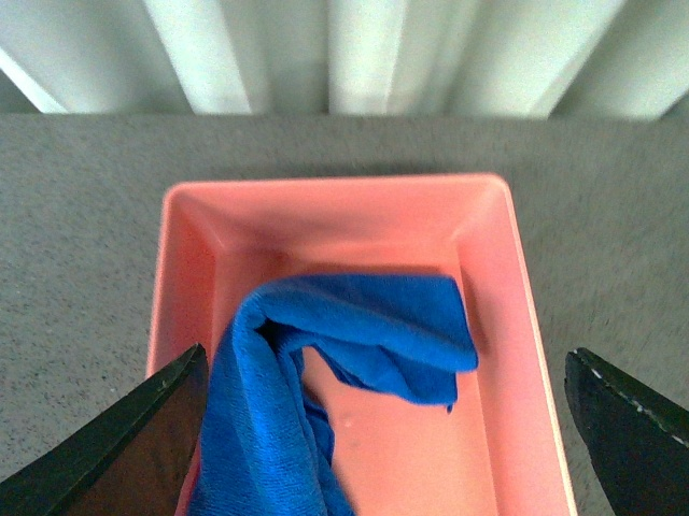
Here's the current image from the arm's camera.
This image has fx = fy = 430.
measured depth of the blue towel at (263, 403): 269 millimetres
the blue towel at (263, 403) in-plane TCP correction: 60 millimetres left, then 142 millimetres down
